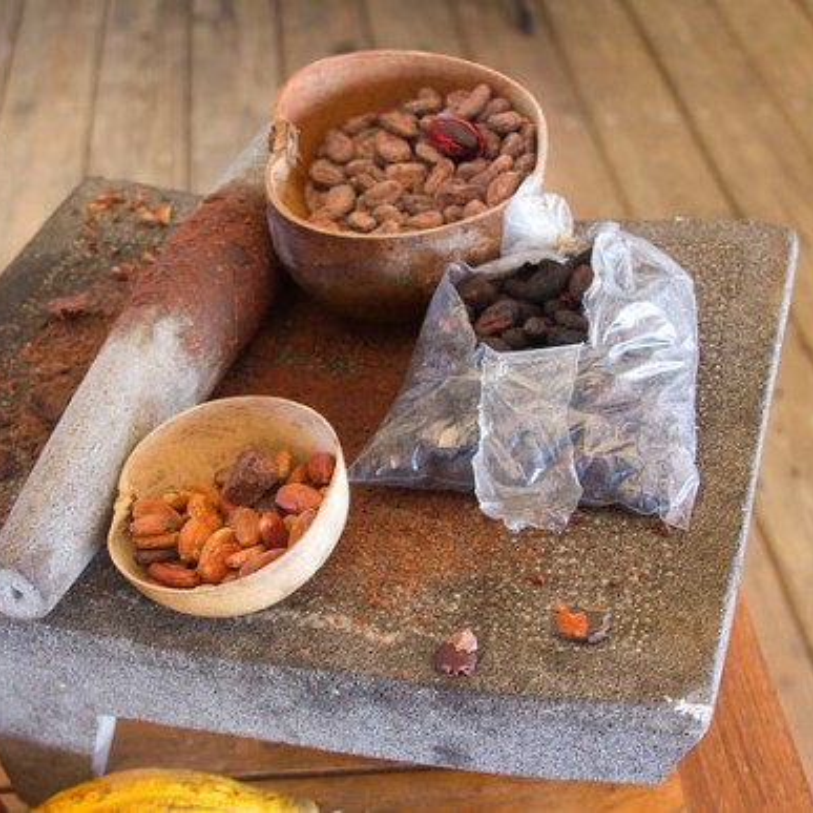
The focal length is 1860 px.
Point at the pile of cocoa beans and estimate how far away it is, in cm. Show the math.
Location: (421, 162)
Edge pixels: (307, 196), (534, 131)
Span in the image = sqrt((534 - 307)^2 + (196 - 131)^2) = 236 px
True span ≈ 12.1 cm
Distance from the camera = focal length * true span / span in the image = 1860 * 12.1 / 236 = 95.4 cm
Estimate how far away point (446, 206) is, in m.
0.934
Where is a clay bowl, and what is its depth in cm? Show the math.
Location: (372, 257)
Edge pixels: (360, 318), (387, 51)
Span in the image = sqrt((387 - 360)^2 + (318 - 51)^2) = 268 px
True span ≈ 13.6 cm
Distance from the camera = focal length * true span / span in the image = 1860 * 13.6 / 268 = 94.4 cm
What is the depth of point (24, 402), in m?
0.956
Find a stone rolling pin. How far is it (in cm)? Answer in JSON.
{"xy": [141, 387], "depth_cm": 89.6}
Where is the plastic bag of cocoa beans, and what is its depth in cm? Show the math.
Location: (551, 381)
Edge pixels: (362, 482), (690, 280)
Span in the image = sqrt((690 - 362)^2 + (482 - 280)^2) = 385 px
True span ≈ 18.2 cm
Distance from the camera = focal length * true span / span in the image = 1860 * 18.2 / 385 = 87.9 cm
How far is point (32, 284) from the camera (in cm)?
103.1
